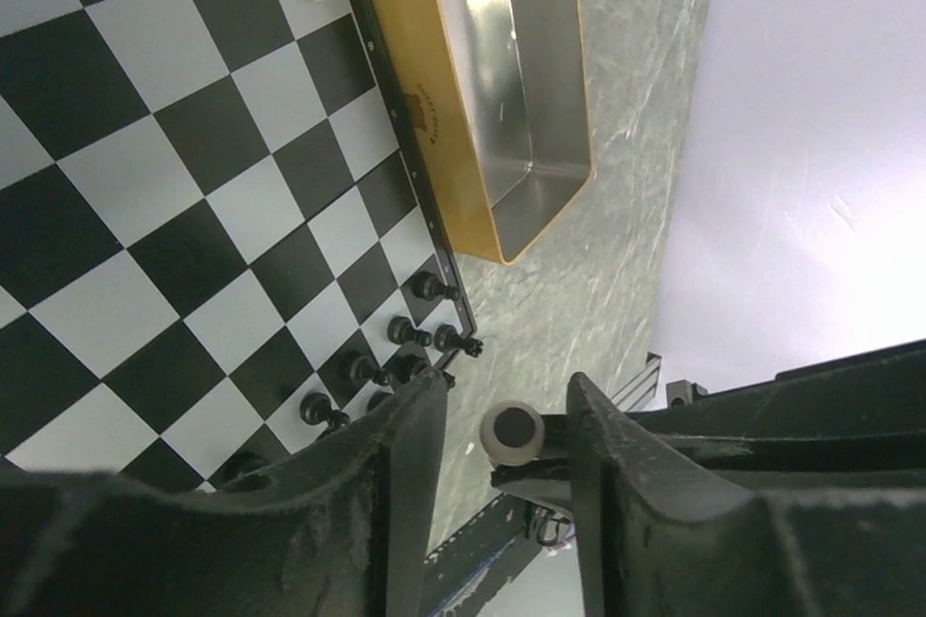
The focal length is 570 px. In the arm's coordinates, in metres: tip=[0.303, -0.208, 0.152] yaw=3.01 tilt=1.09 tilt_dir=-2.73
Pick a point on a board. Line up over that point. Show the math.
Board: pixel (211, 228)
Where the gripper would land: (215, 278)
Error right in the image ≈ 0.003 m
Error up in the image ≈ 0.019 m
Image right, in the arm's axes = (cos(yaw), sin(yaw)) = (cos(3.01), sin(3.01)) = (-0.991, 0.131)
Image up, in the arm's axes = (-sin(yaw), cos(yaw)) = (-0.131, -0.991)
Move = error right · image right + error up · image up = 0.003 · (-0.991, 0.131) + 0.019 · (-0.131, -0.991) = (-0.005, -0.018) m
New position = tip + move = (0.303, -0.208) + (-0.005, -0.018) = (0.298, -0.226) m
Length of the move = √((-0.005)² + (-0.018)²) = 0.019 m
Lined up before the move (within 0.02 m)? 0.019 < 0.02, so yes
